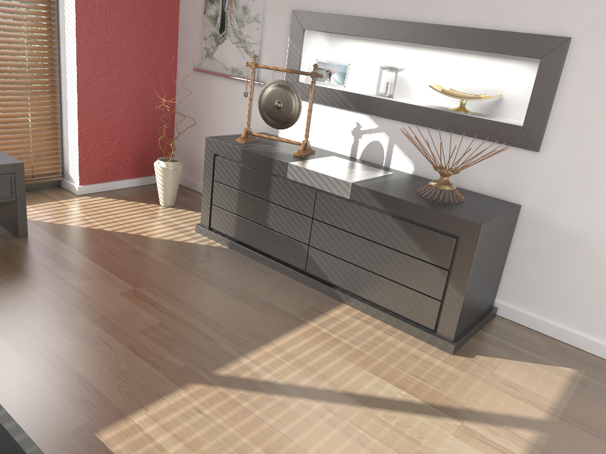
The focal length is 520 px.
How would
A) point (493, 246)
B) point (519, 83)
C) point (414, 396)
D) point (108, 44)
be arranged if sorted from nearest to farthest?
point (414, 396), point (493, 246), point (519, 83), point (108, 44)

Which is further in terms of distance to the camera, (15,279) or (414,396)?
(15,279)

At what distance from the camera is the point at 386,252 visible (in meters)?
2.45

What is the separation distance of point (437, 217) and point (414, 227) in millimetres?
121

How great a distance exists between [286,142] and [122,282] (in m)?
1.18

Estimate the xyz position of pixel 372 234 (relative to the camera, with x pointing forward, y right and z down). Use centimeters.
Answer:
(248, 33, 4)

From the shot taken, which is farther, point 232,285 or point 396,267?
point 232,285

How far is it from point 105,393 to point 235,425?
47 centimetres

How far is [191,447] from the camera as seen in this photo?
1.62 meters

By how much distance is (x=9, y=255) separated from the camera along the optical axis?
2.68 meters

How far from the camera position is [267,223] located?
9.53 feet

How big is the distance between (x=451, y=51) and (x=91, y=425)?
2.51 m

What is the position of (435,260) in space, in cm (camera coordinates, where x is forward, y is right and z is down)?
(230, 58, 15)

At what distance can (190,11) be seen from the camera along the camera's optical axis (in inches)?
148

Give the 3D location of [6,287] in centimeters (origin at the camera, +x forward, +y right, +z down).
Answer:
(238, -134, 27)

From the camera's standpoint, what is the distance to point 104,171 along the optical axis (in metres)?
3.78

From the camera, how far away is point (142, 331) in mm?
2181

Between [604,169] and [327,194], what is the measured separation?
49.1 inches

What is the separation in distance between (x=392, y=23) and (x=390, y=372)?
1.80 meters

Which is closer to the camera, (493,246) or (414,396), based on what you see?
(414,396)

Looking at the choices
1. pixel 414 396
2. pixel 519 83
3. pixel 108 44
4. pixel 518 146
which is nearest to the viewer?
pixel 414 396

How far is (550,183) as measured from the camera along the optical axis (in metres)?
2.46

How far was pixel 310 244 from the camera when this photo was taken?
2.73 metres
